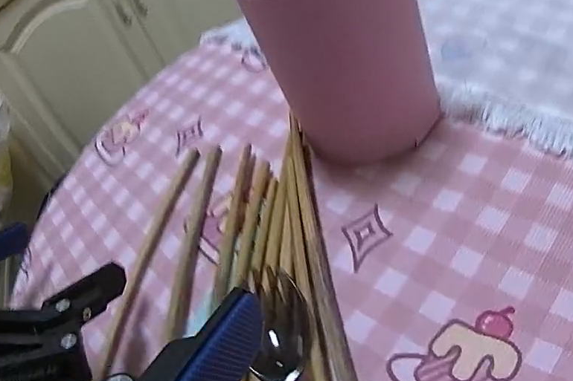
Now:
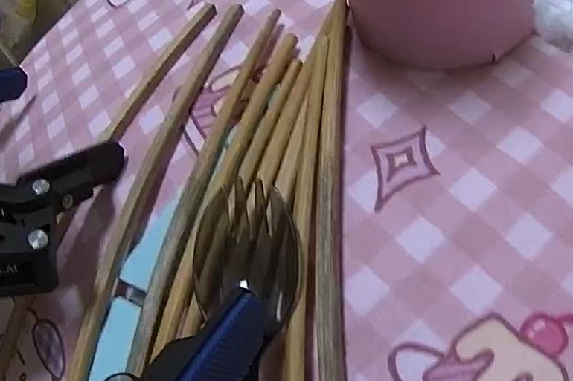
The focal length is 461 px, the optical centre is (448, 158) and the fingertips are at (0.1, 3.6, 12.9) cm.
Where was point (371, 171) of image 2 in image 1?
[345, 245]
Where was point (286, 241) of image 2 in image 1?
[296, 303]
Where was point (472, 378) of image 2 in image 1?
[449, 367]
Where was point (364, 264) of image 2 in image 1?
[354, 308]
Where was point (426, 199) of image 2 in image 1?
[388, 254]
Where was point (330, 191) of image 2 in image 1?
[319, 265]
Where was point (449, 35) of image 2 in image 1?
[380, 136]
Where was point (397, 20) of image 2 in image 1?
[340, 134]
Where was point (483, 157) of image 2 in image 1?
[423, 215]
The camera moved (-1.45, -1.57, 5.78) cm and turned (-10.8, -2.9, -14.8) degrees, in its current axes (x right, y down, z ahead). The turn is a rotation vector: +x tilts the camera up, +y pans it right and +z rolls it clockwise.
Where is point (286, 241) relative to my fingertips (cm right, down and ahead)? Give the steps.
Match in image 1: (296, 303)
Lens distortion: too large to triangulate
Depth by eye ≈ 12.9 cm
Right of the camera ≈ -4.8 cm
Down from the camera ≈ 2.5 cm
Offset = (right, down, depth) - fingertips = (-4.8, 2.5, 12.9) - (0.1, 3.6, 12.9) = (-4.9, -1.1, 0.0) cm
Between the fingers? maybe
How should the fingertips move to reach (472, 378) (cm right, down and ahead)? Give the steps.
Match in image 1: (449, 367)
Lens distortion: large, but it mostly cancels out here
Without the rotation = (449, 367) rotated by (10.8, 2.9, 14.8) degrees = (432, 267)
Parallax in y = 267 - 378 = -111 px
Pixels from centre = 267 - 158 = 109 px
Depth = (focal length * move down - pixels from centre * move ahead) / parallax = (461 * (-1.57) - 109 * 5.78) / (-111) = (-723.77 - 630.02) / (-111) = -1353.79 / (-111) = 12.2 cm
Right of the camera ≈ 0.7 cm
Down from the camera ≈ 6.3 cm
Offset = (right, down, depth) - fingertips = (0.7, 6.3, 12.2) - (0.1, 3.6, 12.9) = (0.6, 2.7, -0.7) cm
Between the fingers? no
